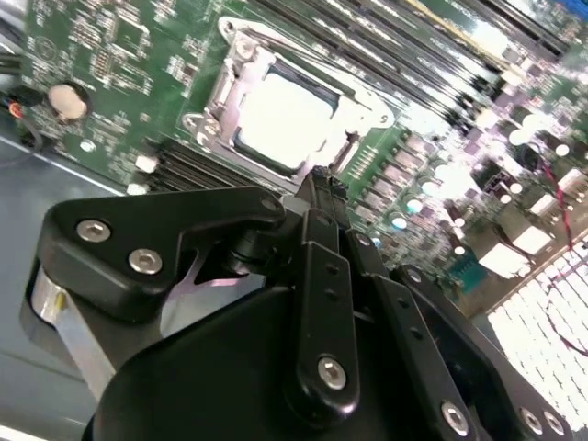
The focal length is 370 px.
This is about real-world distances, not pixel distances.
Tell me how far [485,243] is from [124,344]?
210 millimetres

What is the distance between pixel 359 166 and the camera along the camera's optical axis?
0.713 ft

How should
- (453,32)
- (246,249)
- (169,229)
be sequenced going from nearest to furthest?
(169,229)
(246,249)
(453,32)

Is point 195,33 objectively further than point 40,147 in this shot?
No

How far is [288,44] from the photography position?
0.182m

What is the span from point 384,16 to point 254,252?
0.136 meters

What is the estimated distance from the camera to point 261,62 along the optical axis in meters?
0.184

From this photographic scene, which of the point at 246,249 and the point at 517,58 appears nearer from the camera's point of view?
the point at 246,249

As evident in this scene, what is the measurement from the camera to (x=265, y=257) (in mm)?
110

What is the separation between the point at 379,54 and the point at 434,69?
2.9cm

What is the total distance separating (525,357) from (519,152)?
0.365 ft

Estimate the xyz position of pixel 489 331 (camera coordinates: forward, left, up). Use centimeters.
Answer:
(21.7, -11.8, -6.8)

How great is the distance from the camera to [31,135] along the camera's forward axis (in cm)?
21.7

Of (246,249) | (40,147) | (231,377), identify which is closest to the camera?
(231,377)

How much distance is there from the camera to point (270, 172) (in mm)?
220

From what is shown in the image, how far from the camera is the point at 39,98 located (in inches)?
8.13

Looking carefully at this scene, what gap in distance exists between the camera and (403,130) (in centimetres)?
20.3

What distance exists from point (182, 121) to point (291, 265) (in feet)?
0.475

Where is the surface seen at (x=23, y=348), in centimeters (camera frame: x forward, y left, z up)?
(14.2, 10.6, -5.1)

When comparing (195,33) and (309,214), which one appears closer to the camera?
(309,214)

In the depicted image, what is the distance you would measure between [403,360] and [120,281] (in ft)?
0.187

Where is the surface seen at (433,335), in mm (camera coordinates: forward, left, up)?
(103, -40, -33)

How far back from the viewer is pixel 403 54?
181mm
